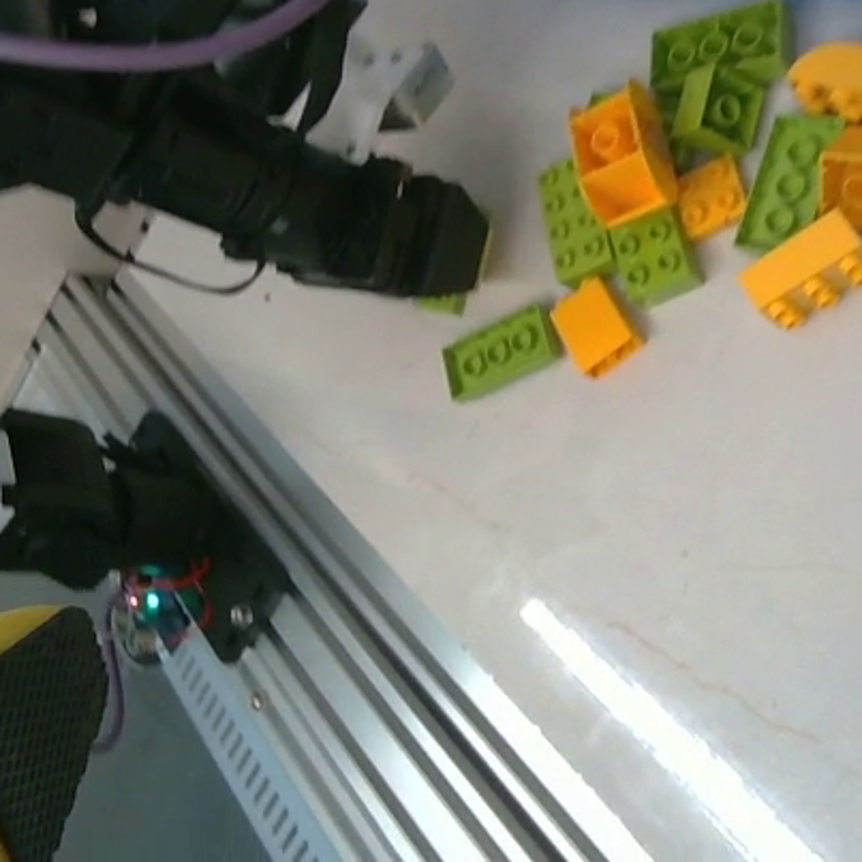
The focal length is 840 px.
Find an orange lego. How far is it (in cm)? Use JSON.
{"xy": [822, 262], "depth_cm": 33.0}
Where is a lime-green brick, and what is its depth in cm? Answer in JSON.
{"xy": [655, 262], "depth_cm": 38.5}
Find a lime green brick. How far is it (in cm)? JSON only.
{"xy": [514, 347], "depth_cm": 43.3}
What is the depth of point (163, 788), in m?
0.533
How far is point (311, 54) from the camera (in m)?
0.326
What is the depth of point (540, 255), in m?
0.450
